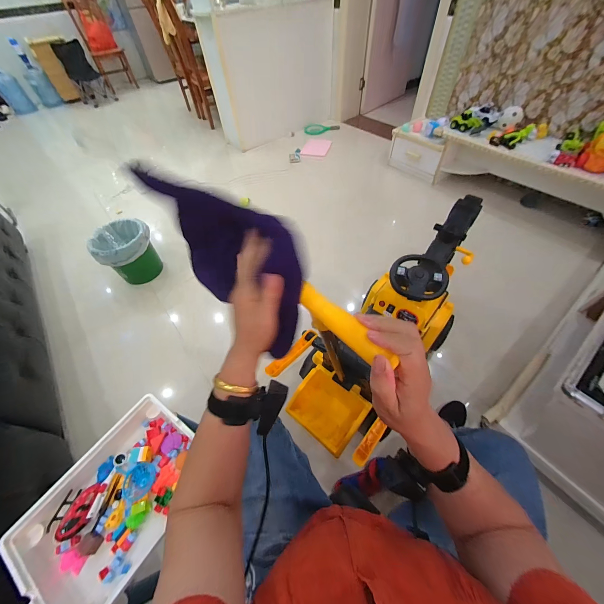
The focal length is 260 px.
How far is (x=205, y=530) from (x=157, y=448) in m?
0.50

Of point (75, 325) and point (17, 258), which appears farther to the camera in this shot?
point (17, 258)

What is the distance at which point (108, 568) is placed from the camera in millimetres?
542

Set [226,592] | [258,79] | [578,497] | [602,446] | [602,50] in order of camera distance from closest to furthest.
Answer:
[226,592], [602,446], [578,497], [602,50], [258,79]

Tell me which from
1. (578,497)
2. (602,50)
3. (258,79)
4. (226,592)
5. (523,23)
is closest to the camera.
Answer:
(226,592)

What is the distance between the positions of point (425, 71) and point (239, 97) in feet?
4.48

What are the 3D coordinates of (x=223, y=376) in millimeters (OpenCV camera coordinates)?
(-101, 96, 332)

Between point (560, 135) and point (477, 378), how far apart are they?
148.6 cm

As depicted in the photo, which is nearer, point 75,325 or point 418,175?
point 75,325

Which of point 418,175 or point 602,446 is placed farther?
point 418,175

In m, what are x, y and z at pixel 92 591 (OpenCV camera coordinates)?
(-0.424, 0.587, 0.522)

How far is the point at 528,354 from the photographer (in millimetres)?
980

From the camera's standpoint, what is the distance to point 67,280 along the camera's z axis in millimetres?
1425

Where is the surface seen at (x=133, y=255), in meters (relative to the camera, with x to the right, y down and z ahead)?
(-0.839, -0.232, 1.280)

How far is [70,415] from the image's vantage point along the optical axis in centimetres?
102.8

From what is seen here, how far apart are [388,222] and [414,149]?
19.87 inches

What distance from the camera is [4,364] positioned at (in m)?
0.86

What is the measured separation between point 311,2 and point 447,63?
3.588 feet

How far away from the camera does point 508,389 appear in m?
0.92

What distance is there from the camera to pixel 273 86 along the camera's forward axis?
2133mm

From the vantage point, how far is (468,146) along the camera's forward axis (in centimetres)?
154.6

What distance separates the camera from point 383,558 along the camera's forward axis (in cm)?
29.7

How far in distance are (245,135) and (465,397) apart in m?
2.47
